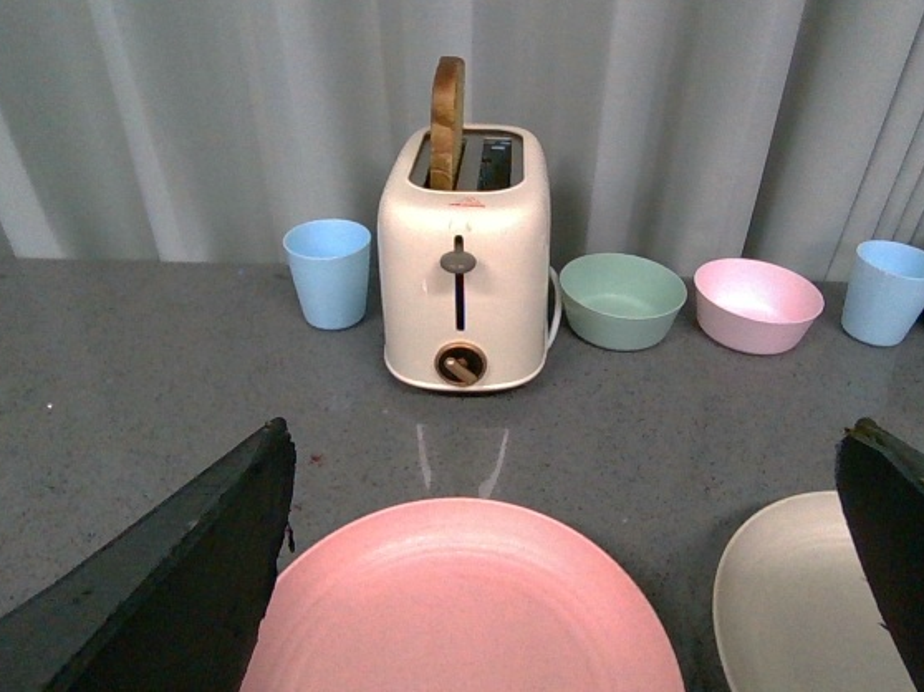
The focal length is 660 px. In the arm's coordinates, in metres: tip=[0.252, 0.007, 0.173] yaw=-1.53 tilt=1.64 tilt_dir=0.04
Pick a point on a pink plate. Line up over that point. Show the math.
Pink plate: at (464, 601)
Spot straight below the gripper: below the image
Offset right in the image ≈ -0.024 m
Offset up in the image ≈ 0.188 m
Image right, in the arm's axes = (cos(yaw), sin(yaw)) = (cos(-1.53), sin(-1.53)) = (0.041, -0.999)
Image up, in the arm's axes = (-sin(yaw), cos(yaw)) = (0.999, 0.041)
Move = offset right × image right + offset up × image up = -0.024 × (0.041, -0.999) + 0.188 × (0.999, 0.041) = (0.187, 0.032) m
Goal = tip + move = (0.252, 0.007) + (0.187, 0.032) = (0.439, 0.039) m
Distance to move = √(0.187² + 0.032²) = 0.190 m
Lined up already (within 0.02 m)? 0.190 ≥ 0.02, so no
